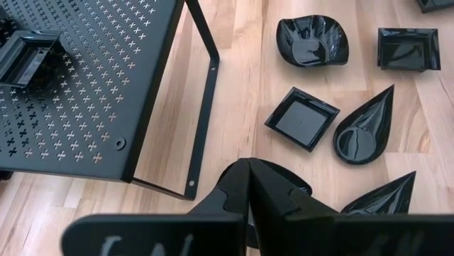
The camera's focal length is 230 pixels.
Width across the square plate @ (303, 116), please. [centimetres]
Somewhere near 6.0cm.
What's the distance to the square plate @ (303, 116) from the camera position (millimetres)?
Roughly 276mm from the viewpoint.
